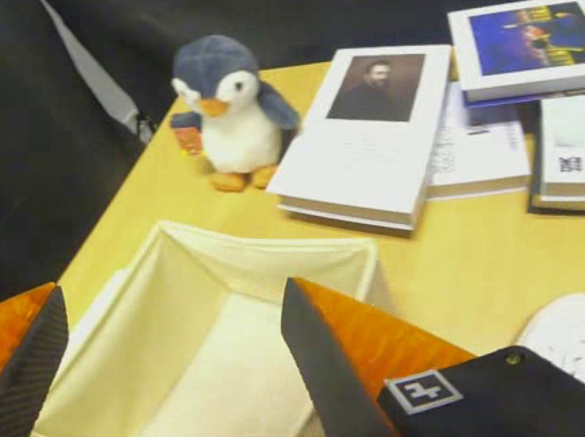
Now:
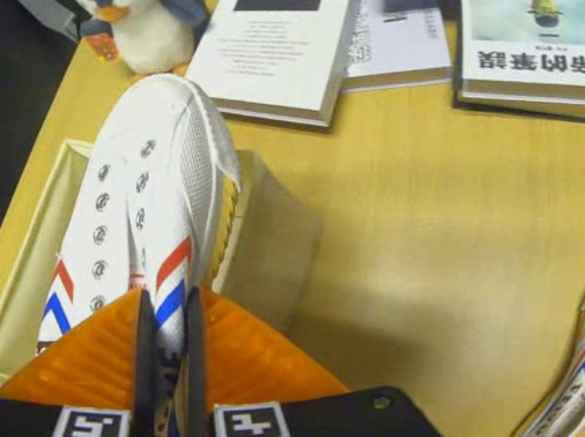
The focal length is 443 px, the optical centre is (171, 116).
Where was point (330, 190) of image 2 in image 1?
[408, 291]
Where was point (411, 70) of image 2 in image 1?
[491, 179]
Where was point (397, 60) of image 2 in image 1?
[479, 169]
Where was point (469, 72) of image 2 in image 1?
[549, 176]
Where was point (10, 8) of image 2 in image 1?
[84, 89]
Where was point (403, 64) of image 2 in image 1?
[484, 173]
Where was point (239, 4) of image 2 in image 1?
[331, 112]
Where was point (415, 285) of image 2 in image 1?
hidden
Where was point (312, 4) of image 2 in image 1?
[403, 116]
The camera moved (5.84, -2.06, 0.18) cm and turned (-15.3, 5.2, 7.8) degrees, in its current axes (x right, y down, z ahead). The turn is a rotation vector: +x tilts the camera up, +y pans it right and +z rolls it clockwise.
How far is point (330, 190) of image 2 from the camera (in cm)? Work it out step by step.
In image 1: (408, 291)
Lens distortion: too large to triangulate
Depth ≈ 41.0 cm
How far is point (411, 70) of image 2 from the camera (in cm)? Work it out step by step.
In image 1: (491, 179)
Lens distortion: too large to triangulate
Depth ≈ 39.3 cm
